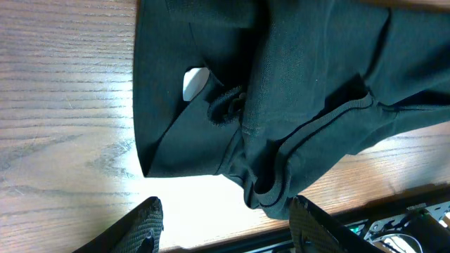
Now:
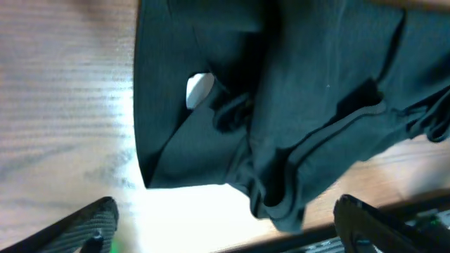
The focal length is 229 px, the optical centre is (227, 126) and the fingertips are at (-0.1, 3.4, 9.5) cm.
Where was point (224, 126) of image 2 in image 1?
[218, 117]
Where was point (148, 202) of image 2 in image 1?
[146, 191]
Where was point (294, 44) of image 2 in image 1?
[284, 41]
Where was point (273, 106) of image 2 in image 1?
[264, 99]
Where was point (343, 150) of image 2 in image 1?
[332, 142]
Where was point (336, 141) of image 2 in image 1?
[325, 134]
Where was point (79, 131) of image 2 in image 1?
[81, 121]
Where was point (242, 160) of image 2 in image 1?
[236, 152]
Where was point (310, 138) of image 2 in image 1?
[300, 130]
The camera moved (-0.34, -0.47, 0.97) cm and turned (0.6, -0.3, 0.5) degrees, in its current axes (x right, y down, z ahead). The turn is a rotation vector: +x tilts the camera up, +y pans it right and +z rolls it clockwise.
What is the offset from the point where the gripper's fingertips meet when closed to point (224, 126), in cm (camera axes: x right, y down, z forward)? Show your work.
In image 1: (218, 117)
Lens distortion: small
With the camera's turn undone = (218, 117) rotated by (-0.6, 0.3, -0.5) degrees = (219, 119)
Parallax in y = 119 - 126 = -7 px, too small to triangulate
Estimated depth ≈ 19.9 cm
Right of the camera = (x - centre x) * depth / focal length = (224 - 227) * 19.9 / 229 = -0.3 cm
Down from the camera = (y - centre y) * depth / focal length = (126 - 126) * 19.9 / 229 = 0.0 cm
Offset = (right, down, depth) - fingertips = (-0.3, 0.0, 19.9) - (-0.1, 3.4, 9.5) = (-0.2, -3.4, 10.4) cm
Between the fingers? no
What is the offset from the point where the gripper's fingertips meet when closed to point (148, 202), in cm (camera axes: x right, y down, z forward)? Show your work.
In image 1: (146, 191)
Lens distortion: small
With the camera's turn undone = (146, 191) rotated by (-0.6, 0.3, -0.5) degrees = (148, 194)
Parallax in y = 194 - 202 = -8 px, too small to triangulate
Estimated depth ≈ 22.7 cm
Right of the camera = (x - centre x) * depth / focal length = (148 - 227) * 22.7 / 229 = -7.8 cm
Down from the camera = (y - centre y) * depth / focal length = (202 - 126) * 22.7 / 229 = 7.5 cm
Offset = (right, down, depth) - fingertips = (-7.8, 7.5, 22.7) - (-0.1, 3.4, 9.5) = (-7.7, 4.1, 13.2) cm
Between the fingers? no
